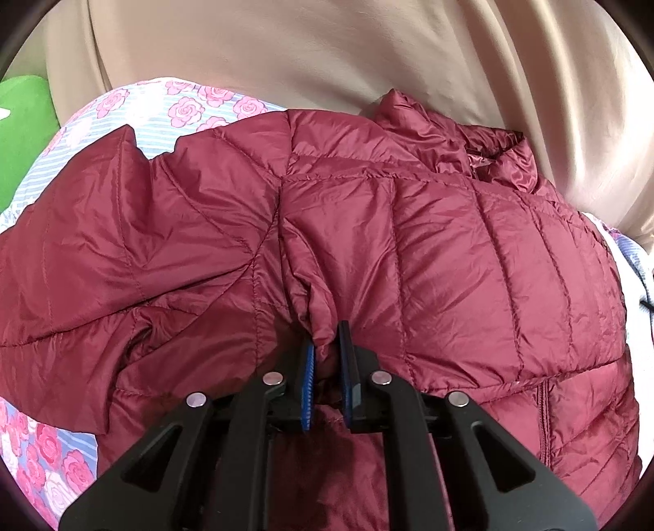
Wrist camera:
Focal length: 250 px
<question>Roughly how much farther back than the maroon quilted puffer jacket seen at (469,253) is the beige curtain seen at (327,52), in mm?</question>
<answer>32 millimetres</answer>
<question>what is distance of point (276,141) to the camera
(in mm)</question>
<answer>151 millimetres</answer>
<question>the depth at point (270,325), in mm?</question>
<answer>124 millimetres</answer>
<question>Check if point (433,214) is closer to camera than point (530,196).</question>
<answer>yes</answer>
